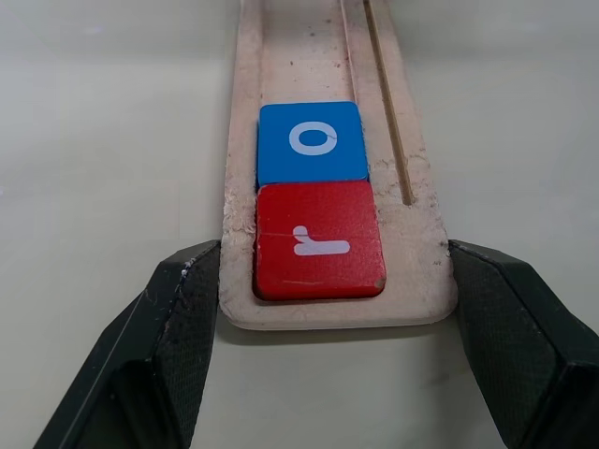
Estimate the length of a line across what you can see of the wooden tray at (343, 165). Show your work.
Physical size ≈ 5.9 cm
Endpoints: (226, 165), (429, 165)
Apparent size = 429 - 226 = 203 px
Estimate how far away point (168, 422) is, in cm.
6.7
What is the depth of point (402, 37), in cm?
14.2
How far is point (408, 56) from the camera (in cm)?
13.6
